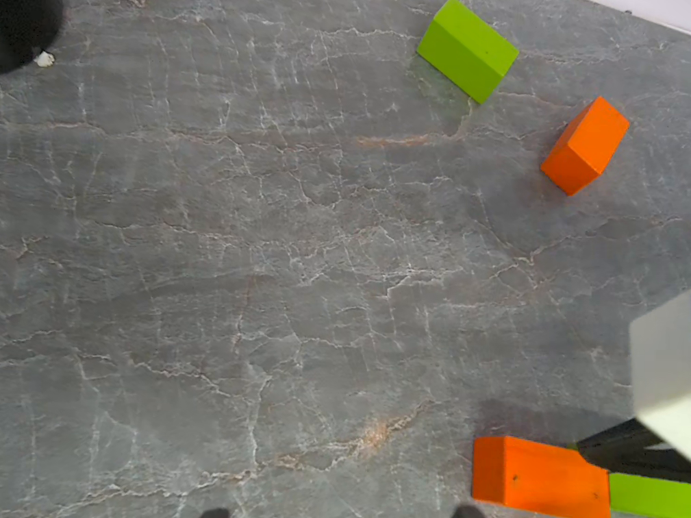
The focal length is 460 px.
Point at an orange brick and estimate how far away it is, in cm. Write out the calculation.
Position in the image: (579, 156)
Opposite edges: (554, 182), (618, 111)
Size in pixels = sqrt((618 - 554)^2 + (182 - 111)^2) = 96 px
Physical size: about 6.4 cm
Depth = focal length * physical size / size in pixels = 460 * 6.4 / 96 = 30.7 cm
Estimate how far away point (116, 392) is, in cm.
21.3
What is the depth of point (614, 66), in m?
0.393
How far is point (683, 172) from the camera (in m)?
0.372
